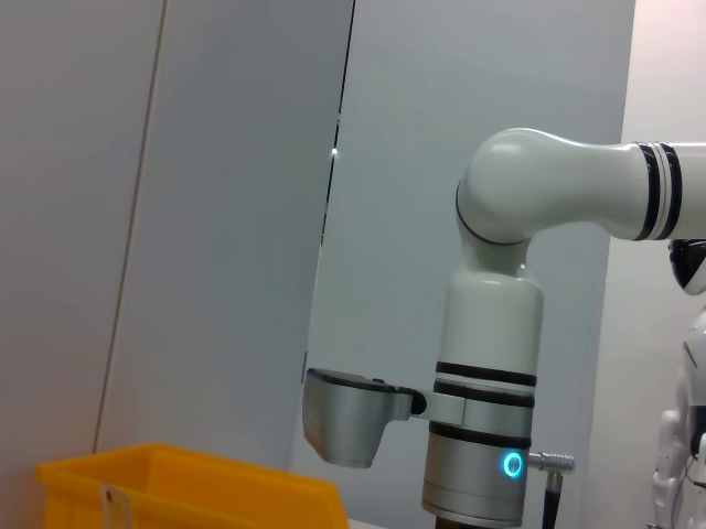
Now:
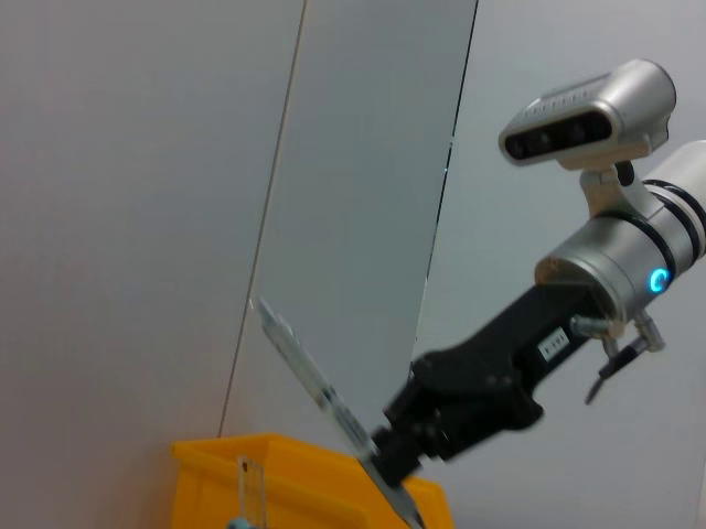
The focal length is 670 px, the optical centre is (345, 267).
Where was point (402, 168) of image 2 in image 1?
[287, 152]
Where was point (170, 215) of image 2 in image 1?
[19, 212]
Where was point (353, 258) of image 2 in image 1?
[239, 249]
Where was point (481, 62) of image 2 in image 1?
[364, 41]
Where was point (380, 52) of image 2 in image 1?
[256, 29]
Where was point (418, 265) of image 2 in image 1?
[309, 251]
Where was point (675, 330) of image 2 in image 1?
[558, 305]
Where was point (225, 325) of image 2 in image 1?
[95, 331]
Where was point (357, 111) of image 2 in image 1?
[235, 93]
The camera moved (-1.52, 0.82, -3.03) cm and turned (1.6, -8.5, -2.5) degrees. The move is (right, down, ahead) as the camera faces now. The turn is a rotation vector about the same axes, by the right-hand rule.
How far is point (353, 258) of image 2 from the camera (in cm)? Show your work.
In image 1: (239, 249)
Lens distortion: small
Without the rotation = (239, 249) rotated by (-1.6, 8.5, 2.5) degrees = (340, 265)
Shift in x = 340 - 353 = -13 px
Pixels from centre = 340 - 345 = -5 px
Depth = (focal length · move right - pixels from centre · move ahead) / shift = (670 · (-1.52) - (-5) · (-3.03)) / (-13) = (-1018.4 - 15.15) / (-13) = -1033.55 / (-13) = 79.5 cm
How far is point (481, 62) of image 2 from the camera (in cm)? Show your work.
In image 1: (364, 41)
Lens distortion: small
Without the rotation = (364, 41) rotated by (-1.6, 8.5, 2.5) degrees = (474, 61)
Shift in x = 474 - 481 = -7 px, too small to triangulate
Depth by eye ≈ 101.7 cm
